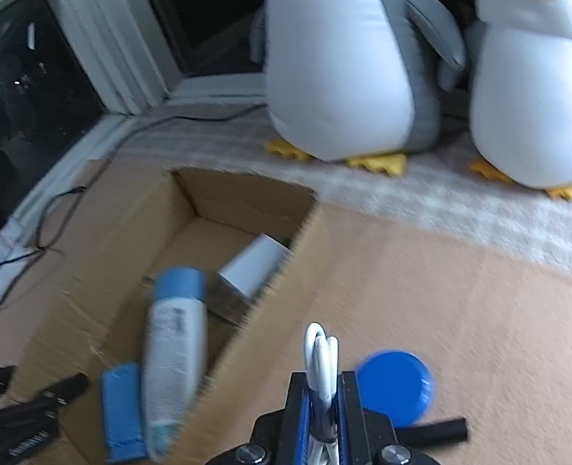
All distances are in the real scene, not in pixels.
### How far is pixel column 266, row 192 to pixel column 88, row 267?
16.1 centimetres.

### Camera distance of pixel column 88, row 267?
27.4 centimetres.

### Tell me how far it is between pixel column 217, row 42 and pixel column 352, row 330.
48.8 centimetres.

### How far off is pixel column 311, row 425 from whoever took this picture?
10.3 centimetres.

